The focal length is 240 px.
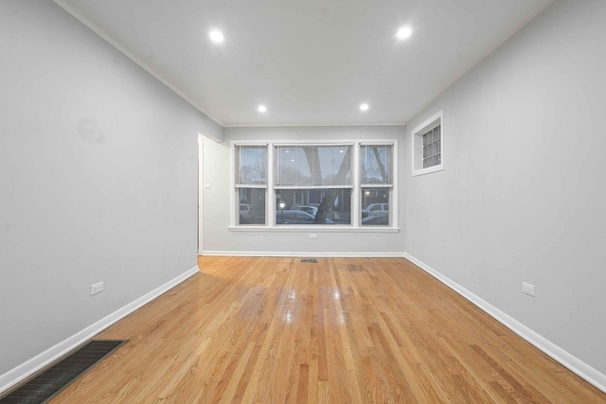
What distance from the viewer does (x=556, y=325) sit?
6.20 ft

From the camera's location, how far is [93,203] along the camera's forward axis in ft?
7.27

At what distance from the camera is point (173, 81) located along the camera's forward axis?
3.24m

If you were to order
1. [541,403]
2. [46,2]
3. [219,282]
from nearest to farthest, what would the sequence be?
1. [541,403]
2. [46,2]
3. [219,282]

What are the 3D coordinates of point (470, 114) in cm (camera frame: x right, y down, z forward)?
(204, -107, 295)

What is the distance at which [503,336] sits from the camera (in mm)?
2168

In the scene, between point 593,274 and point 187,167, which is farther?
point 187,167

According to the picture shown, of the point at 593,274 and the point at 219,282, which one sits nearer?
the point at 593,274

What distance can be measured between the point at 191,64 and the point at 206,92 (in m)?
0.74

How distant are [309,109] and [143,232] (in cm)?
309

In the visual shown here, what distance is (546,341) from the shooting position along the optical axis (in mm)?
1953

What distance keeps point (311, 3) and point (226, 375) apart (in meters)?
2.86

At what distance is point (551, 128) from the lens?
195 centimetres

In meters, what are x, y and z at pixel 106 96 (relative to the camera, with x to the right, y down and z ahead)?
(-1.91, -1.03, 2.35)

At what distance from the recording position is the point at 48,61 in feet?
6.03

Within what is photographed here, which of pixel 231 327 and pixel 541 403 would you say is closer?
pixel 541 403

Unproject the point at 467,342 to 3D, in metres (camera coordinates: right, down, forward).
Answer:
(1.41, 1.20, 2.08)

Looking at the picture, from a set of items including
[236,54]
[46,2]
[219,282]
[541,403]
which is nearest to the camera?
[541,403]

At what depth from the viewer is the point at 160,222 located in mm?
3154

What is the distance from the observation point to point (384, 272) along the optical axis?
157 inches

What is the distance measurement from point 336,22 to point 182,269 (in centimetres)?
368

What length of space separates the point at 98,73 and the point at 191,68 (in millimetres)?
936

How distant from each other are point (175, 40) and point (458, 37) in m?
2.74
